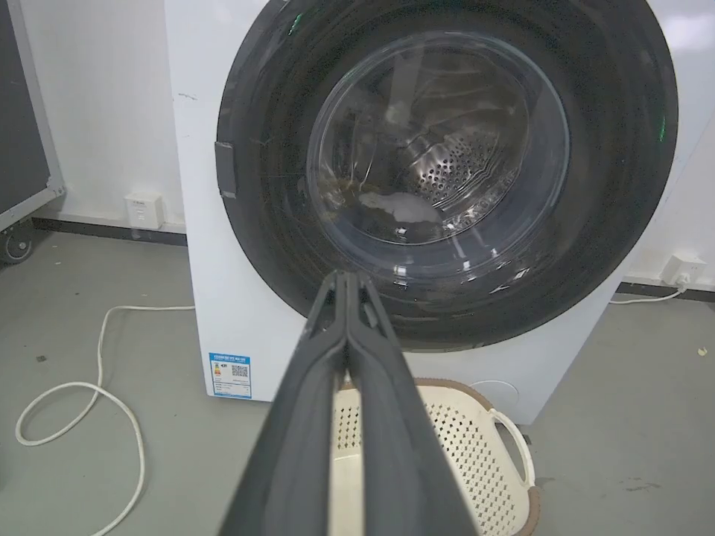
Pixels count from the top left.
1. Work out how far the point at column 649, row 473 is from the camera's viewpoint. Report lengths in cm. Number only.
66.9
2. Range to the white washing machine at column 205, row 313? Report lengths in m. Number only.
0.550
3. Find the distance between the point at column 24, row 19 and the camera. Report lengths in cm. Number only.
78.9
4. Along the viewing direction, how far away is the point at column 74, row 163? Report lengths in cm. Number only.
99.4
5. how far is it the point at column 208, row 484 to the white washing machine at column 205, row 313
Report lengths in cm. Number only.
26.7
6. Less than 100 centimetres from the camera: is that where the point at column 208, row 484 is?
Yep
